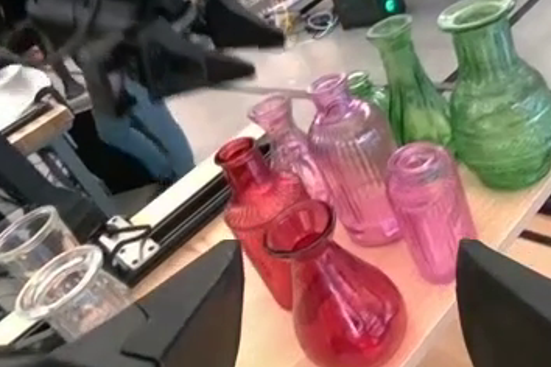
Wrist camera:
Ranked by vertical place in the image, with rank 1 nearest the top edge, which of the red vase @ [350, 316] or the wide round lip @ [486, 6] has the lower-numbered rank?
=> The wide round lip.
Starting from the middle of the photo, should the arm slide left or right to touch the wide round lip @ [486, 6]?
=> Right.
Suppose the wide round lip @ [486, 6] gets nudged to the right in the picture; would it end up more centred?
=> No.
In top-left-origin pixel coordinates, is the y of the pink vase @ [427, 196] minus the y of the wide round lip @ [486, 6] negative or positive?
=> Positive.
